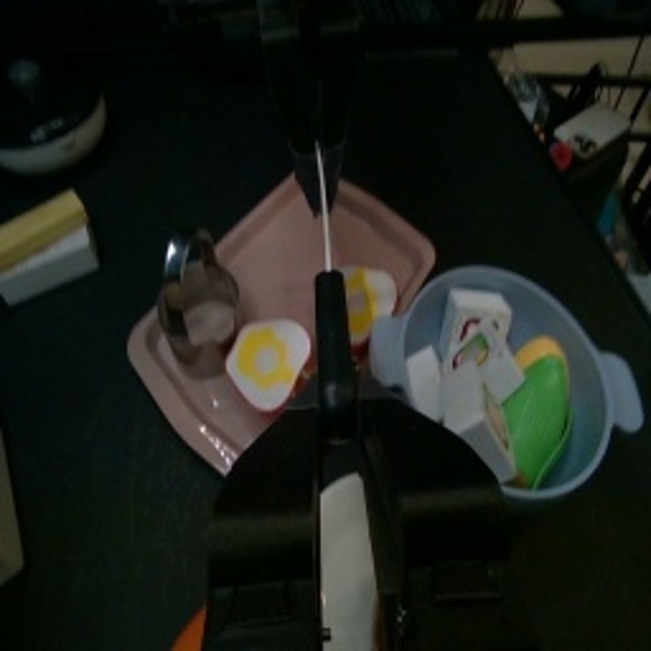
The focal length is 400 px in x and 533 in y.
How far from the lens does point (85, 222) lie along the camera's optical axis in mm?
330

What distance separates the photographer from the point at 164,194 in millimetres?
389

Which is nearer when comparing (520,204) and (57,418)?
(57,418)

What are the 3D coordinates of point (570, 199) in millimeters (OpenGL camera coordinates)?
(251, 100, -407)

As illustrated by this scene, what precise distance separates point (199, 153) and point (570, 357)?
37.1cm

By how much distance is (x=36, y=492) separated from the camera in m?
0.25

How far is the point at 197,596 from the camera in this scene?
8.74 inches

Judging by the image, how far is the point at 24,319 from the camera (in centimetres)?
31.1

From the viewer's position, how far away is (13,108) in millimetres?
376

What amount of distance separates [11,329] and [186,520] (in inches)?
7.62

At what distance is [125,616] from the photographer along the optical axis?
0.711 feet

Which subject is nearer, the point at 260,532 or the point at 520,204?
the point at 260,532

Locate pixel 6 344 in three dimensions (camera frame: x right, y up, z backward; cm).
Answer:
(-24.4, -0.9, -30.0)

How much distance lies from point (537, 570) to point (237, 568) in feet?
0.75

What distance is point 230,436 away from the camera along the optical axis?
10.56 inches

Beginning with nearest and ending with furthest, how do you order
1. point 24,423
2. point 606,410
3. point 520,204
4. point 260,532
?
point 260,532 → point 606,410 → point 24,423 → point 520,204

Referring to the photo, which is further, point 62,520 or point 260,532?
point 62,520

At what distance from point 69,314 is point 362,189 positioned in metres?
0.27

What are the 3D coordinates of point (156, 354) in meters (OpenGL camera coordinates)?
(-0.126, -0.015, -0.293)

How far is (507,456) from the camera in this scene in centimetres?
19.6

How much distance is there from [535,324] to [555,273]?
0.400ft

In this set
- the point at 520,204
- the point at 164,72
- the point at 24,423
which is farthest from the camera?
the point at 164,72

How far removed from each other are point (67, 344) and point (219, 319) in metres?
0.13
